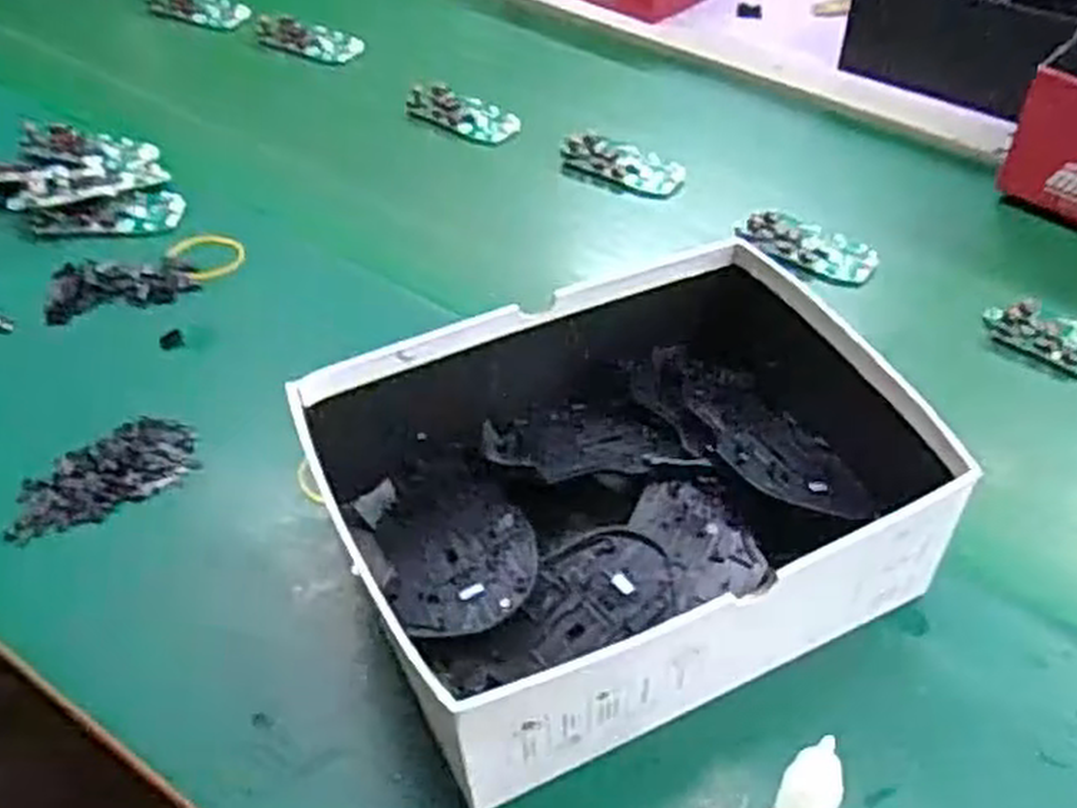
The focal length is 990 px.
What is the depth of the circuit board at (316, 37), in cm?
85.7
